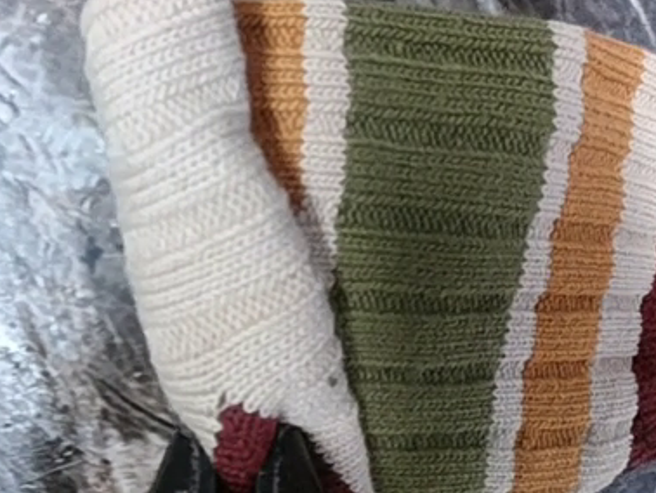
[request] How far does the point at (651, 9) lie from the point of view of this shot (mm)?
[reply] Approximately 104 mm.
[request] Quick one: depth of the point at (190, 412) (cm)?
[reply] I'd say 7 cm.
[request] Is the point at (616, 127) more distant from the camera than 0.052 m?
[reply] yep
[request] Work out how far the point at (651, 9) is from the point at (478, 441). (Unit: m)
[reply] Approximately 0.09 m.
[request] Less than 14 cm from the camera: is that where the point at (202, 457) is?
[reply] yep
